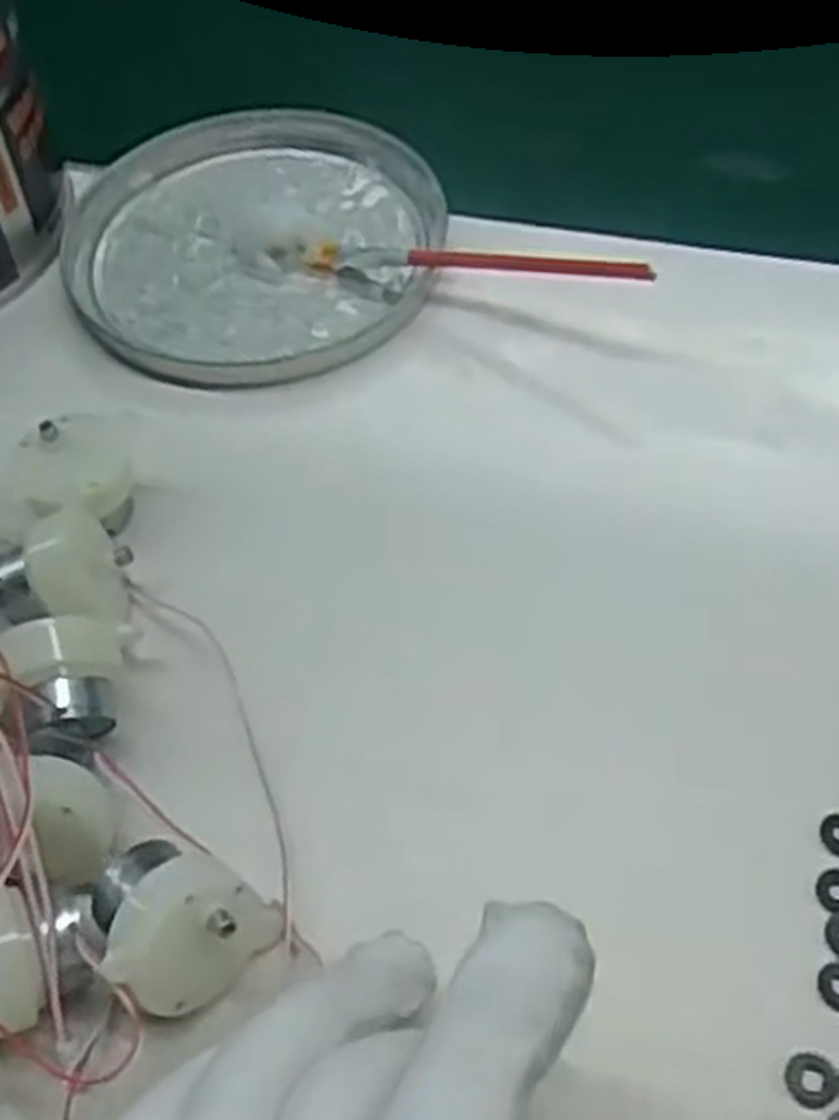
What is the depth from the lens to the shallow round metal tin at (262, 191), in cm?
41.7
